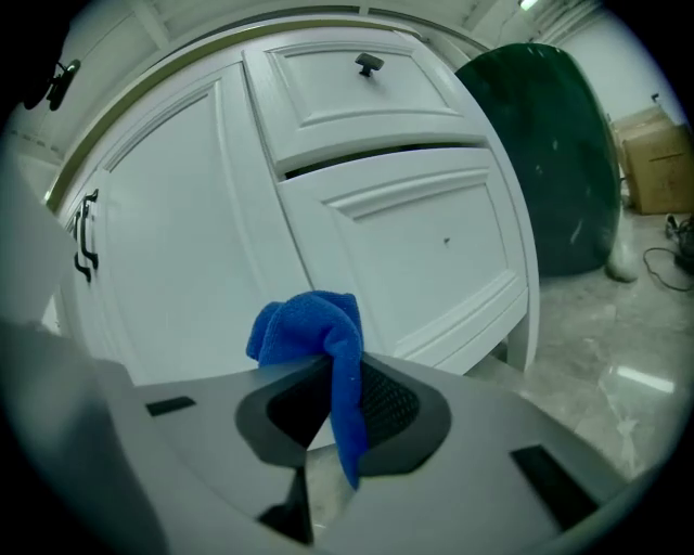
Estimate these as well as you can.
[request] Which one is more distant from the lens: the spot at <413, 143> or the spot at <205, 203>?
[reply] The spot at <413, 143>
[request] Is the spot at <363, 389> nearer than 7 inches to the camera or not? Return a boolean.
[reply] True
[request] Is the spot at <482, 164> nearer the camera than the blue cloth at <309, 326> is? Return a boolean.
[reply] False
